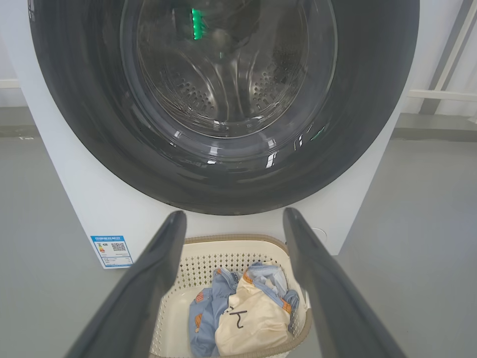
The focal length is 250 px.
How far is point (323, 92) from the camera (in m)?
0.371
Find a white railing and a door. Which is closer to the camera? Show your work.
White railing: at (470, 97), depth ≈ 122.2 cm
Door: at (72, 124), depth ≈ 33.2 cm
Depths: 33.2 < 122.2
Answer: door
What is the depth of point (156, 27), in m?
0.324
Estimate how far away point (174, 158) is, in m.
0.397
